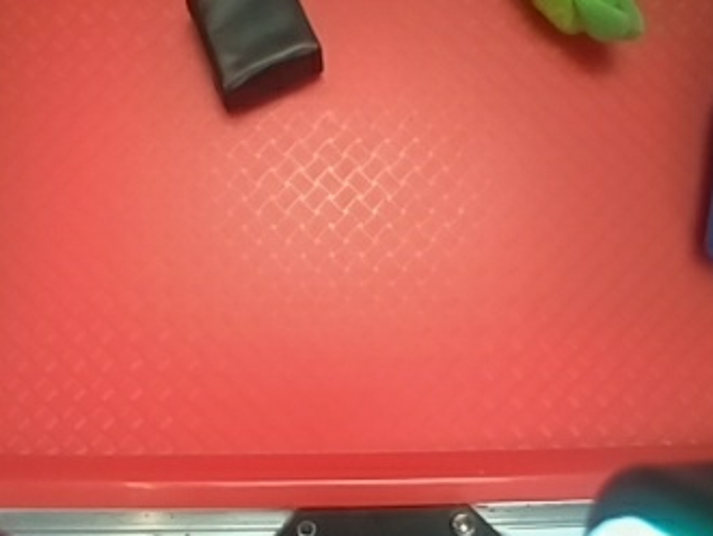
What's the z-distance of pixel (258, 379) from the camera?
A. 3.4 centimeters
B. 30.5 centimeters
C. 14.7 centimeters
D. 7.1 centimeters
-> B. 30.5 centimeters
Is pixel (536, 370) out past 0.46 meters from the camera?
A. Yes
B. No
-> B. No
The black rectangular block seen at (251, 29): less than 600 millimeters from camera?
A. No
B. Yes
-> B. Yes
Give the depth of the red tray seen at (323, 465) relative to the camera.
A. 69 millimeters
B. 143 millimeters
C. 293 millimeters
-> C. 293 millimeters
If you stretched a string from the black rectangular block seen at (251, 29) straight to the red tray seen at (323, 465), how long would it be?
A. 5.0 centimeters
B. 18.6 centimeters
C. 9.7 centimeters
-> B. 18.6 centimeters
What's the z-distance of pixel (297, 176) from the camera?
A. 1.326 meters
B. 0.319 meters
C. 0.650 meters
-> B. 0.319 meters
